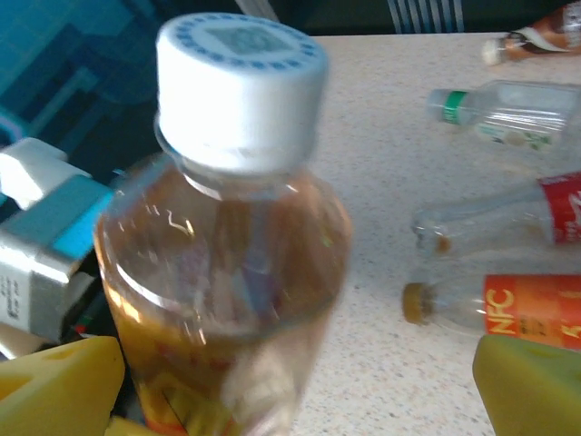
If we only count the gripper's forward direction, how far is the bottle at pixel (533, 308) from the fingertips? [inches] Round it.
About 6 in.

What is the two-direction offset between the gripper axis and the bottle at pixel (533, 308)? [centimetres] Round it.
Move 18 cm right and 11 cm down.

